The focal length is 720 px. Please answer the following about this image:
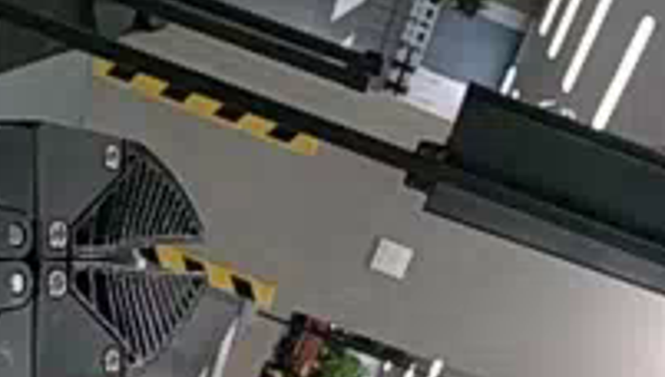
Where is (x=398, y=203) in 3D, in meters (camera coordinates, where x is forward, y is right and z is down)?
(2.426, 0.229, 0.053)

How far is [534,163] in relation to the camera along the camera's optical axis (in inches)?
64.47

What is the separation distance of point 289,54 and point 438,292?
949 mm

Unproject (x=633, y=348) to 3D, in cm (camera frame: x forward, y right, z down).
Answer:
(241.5, 107.7, 57.2)

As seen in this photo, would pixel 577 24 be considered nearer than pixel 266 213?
No

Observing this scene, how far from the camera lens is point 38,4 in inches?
82.56

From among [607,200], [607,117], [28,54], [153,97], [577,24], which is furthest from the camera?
[577,24]

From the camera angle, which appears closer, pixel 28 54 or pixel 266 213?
pixel 28 54

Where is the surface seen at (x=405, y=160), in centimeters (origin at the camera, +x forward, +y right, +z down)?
(161.0, 16.6, -6.1)

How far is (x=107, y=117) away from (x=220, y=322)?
3.997 m

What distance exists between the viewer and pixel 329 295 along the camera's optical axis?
101.91 inches

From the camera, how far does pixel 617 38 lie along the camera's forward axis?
271.85 inches

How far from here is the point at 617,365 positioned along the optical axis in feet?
8.017

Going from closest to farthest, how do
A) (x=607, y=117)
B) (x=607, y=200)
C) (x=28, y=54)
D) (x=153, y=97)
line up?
(x=607, y=200) < (x=28, y=54) < (x=153, y=97) < (x=607, y=117)

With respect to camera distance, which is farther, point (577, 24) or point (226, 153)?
point (577, 24)

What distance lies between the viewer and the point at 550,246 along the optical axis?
1.724 m

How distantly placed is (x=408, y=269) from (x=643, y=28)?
182.20 inches

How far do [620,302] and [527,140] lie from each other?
1042 mm

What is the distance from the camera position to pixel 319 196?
247.4cm

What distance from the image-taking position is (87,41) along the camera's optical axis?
5.587ft

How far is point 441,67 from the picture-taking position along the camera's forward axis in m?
13.320

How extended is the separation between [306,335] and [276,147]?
830.8 cm

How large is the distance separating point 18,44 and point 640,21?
221.18 inches
